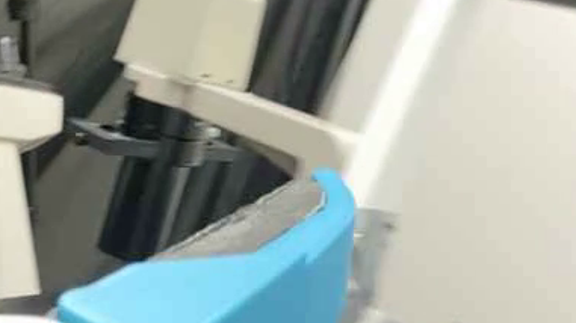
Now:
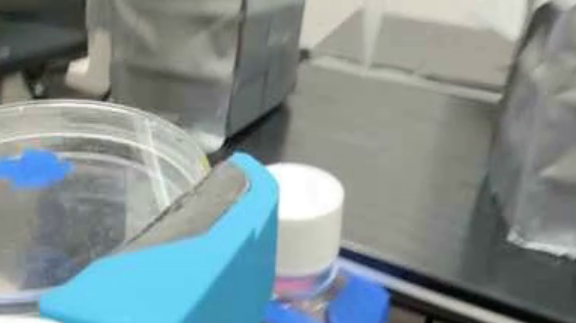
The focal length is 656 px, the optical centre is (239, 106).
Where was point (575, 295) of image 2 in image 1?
out of view
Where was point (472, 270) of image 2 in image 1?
out of view
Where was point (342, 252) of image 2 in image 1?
out of view
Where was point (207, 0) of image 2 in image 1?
out of view
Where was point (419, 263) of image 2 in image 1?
out of view
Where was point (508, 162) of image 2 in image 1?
out of view
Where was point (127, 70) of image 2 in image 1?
out of view
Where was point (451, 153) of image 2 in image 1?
out of view
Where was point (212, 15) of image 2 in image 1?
out of view
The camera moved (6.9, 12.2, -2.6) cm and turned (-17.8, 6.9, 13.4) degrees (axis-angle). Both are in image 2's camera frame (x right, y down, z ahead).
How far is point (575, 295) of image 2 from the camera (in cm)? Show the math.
Same point in image 1: out of view, so can't triangulate
Depth by eye ≈ 28.0 cm
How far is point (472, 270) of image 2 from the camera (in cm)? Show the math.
Same point in image 1: out of view, so can't triangulate
Depth by eye ≈ 29.0 cm
